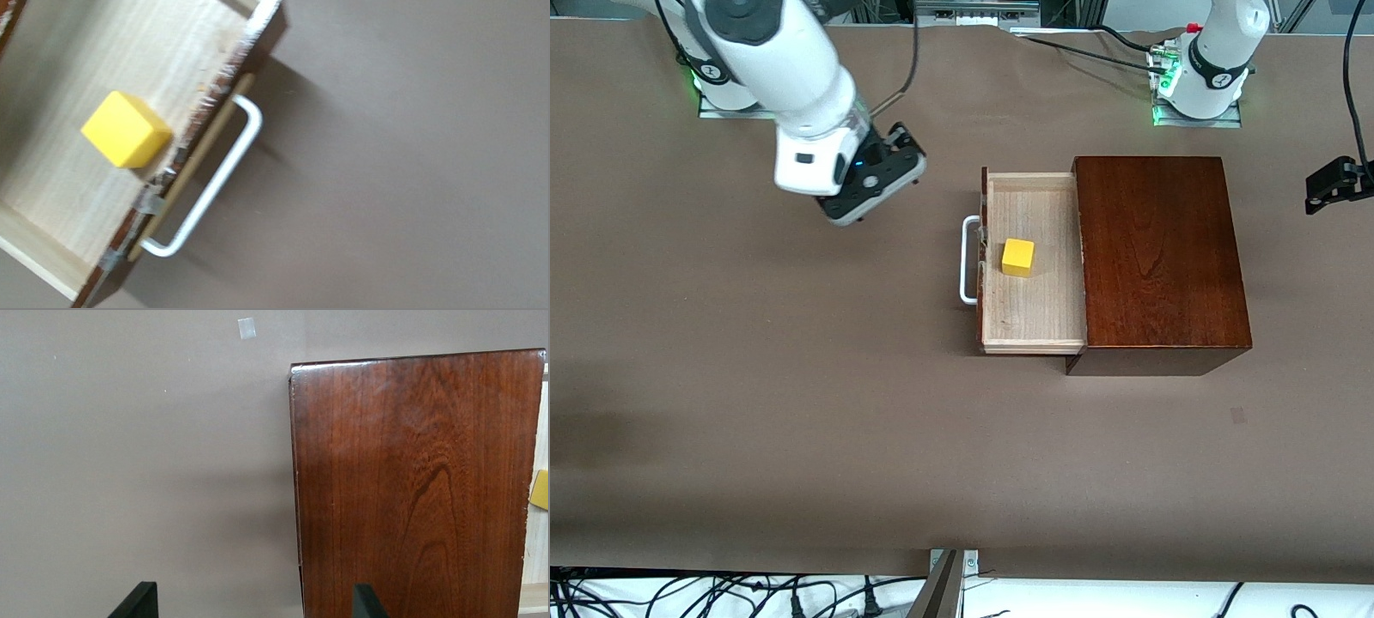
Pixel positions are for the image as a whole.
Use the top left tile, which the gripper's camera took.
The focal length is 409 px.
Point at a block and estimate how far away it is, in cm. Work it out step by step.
Location: (125, 131)
Endpoints: (99, 106), (154, 158)
Apparent span = √((154 - 99)² + (158 - 106)²) = 76 px
True span ≈ 6.4 cm
Depth = focal length × true span / apparent span = 409 × 6.4 / 76 = 34.4 cm
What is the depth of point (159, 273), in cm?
53.5
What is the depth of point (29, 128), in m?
0.417
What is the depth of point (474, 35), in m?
0.441
